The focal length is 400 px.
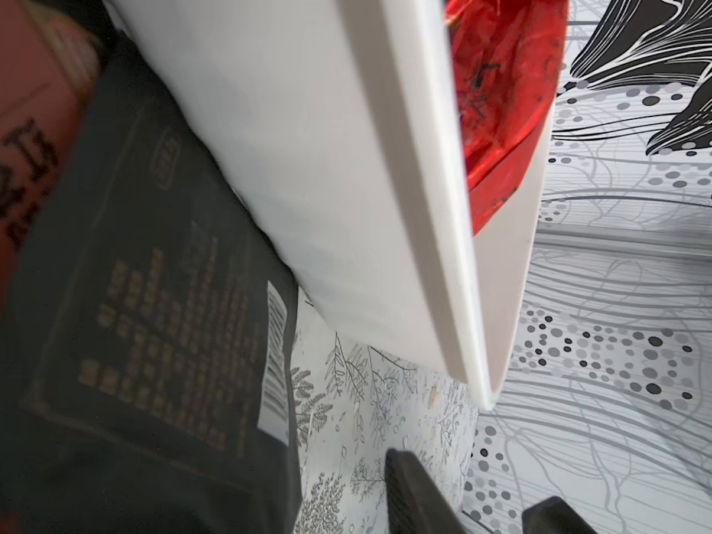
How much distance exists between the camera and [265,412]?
0.090 m

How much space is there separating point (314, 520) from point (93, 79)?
18.5cm

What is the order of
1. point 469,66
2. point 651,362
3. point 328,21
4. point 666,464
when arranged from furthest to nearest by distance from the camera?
point 651,362 → point 666,464 → point 469,66 → point 328,21

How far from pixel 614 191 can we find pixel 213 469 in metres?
0.707

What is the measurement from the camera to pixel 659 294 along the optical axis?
0.691 metres

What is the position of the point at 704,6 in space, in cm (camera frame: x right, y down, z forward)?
(33.1, -23.6, 41.3)

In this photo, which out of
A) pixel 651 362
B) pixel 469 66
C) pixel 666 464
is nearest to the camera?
pixel 469 66

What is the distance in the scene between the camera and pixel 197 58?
6.4cm

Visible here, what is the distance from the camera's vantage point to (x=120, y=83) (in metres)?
0.063

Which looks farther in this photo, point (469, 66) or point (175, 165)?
point (469, 66)

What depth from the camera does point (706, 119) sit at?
50.6 centimetres

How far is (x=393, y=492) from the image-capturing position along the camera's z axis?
0.275 feet

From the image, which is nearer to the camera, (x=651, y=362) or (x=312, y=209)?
(x=312, y=209)

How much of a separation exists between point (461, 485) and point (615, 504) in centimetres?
21.7

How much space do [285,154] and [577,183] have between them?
672 mm

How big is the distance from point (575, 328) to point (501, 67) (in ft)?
2.236

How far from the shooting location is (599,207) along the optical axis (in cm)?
67.1

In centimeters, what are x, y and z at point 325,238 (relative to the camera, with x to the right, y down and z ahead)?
(-0.8, -0.6, 9.4)

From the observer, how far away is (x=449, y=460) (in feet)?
1.481

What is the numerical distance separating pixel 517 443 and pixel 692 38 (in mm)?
525

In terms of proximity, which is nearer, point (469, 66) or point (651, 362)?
point (469, 66)

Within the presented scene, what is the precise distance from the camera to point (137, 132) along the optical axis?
6.5 centimetres

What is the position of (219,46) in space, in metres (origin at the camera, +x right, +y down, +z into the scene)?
(-0.022, -0.032, 0.059)
